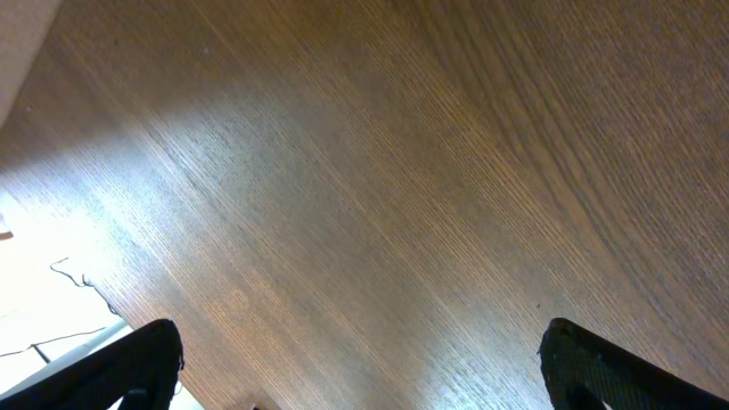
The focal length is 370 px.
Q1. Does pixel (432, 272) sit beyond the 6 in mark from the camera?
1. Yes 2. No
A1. 1. Yes

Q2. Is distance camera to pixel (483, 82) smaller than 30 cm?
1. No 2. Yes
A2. 2. Yes

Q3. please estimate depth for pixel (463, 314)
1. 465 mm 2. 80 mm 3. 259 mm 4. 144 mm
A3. 3. 259 mm

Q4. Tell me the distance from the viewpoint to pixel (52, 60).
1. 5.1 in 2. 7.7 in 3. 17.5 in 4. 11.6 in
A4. 4. 11.6 in

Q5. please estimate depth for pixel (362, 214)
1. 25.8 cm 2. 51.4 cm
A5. 1. 25.8 cm

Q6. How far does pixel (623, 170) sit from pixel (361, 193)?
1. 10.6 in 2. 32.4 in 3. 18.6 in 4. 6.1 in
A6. 4. 6.1 in

